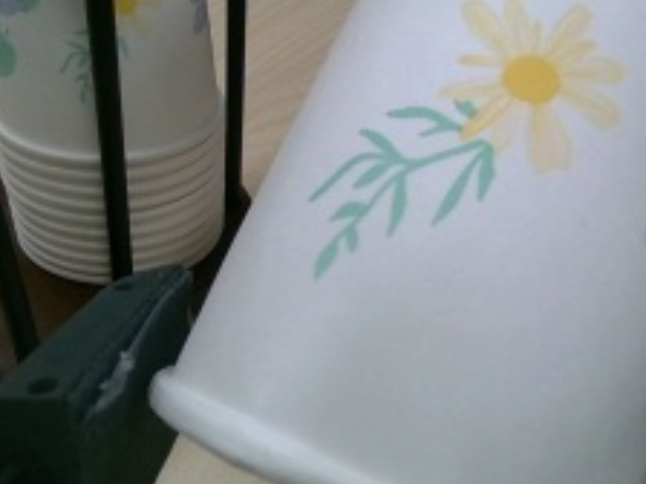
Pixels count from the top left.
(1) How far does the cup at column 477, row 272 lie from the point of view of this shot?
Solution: I'd say 6.2 centimetres.
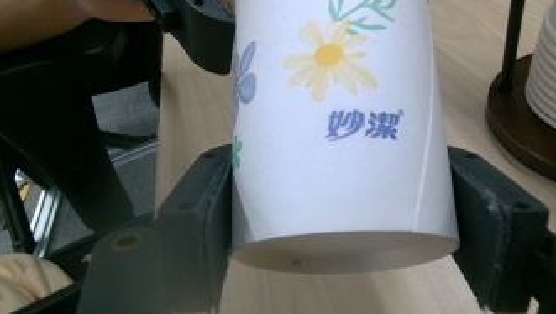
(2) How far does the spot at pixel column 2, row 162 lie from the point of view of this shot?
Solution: I'd say 114.6 centimetres.
